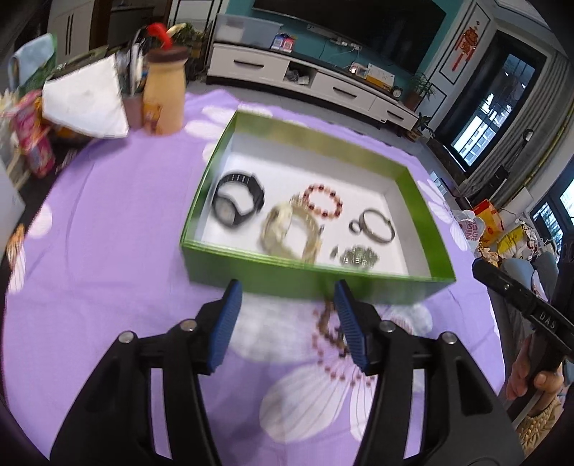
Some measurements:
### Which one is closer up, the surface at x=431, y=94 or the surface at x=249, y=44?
the surface at x=249, y=44

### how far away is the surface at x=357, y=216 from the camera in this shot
0.31 m

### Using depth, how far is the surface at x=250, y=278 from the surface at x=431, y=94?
2.75 m

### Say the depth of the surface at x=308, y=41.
1.41 m

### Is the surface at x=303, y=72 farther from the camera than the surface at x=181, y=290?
yes

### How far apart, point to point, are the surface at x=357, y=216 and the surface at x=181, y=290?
0.24 m

